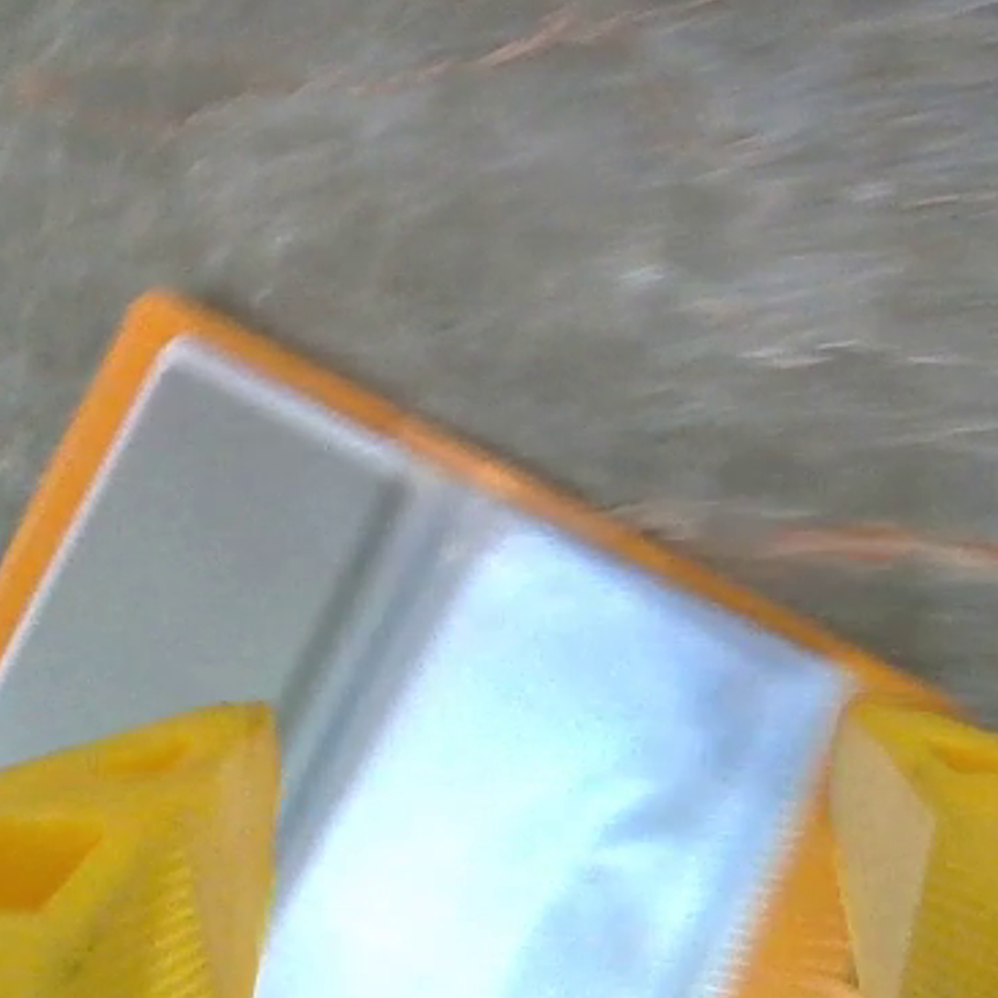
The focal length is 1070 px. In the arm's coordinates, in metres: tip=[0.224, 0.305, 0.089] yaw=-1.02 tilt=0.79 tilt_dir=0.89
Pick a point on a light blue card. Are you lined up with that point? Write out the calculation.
Light blue card: at (568, 800)
Where the gripper would land if it went straight down: (703, 720)
Offset right in the image ≈ -0.020 m
Offset up in the image ≈ -0.012 m
Image right, in the arm's axes = (cos(yaw), sin(yaw)) = (cos(-1.02), sin(-1.02)) = (0.523, -0.852)
Image up, in the arm's axes = (-sin(yaw), cos(yaw)) = (0.852, 0.523)
Move = offset right · image right + offset up · image up = -0.020 · (0.523, -0.852) + (-0.012) · (0.852, 0.523) = (-0.021, 0.011) m
Goal = tip + move = (0.224, 0.305) + (-0.021, 0.011) = (0.203, 0.316) m
Distance to move = √((-0.021)² + 0.011²) = 0.024 m
Lined up (within 0.02 m)? 0.024 ≥ 0.02, so no
